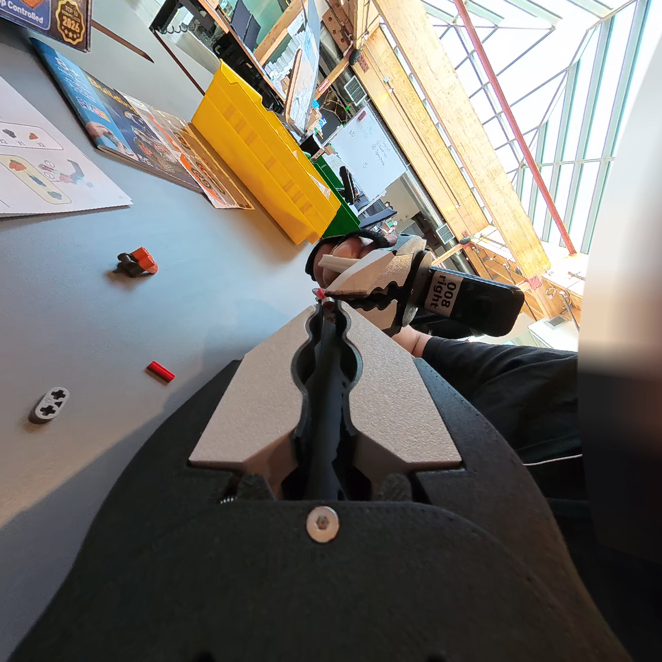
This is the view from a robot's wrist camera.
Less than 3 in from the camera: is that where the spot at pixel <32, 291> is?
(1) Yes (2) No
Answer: (2) No
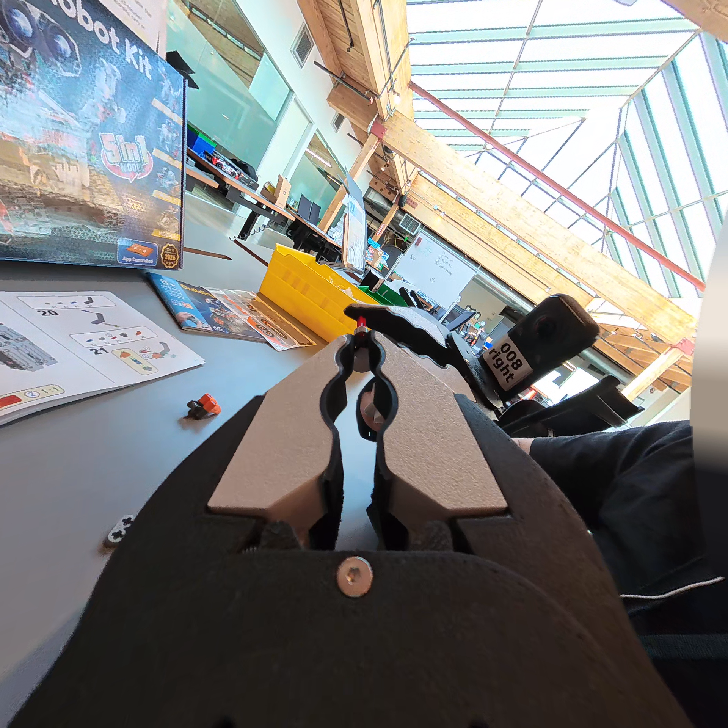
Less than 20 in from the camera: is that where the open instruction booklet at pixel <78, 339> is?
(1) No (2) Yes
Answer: (2) Yes
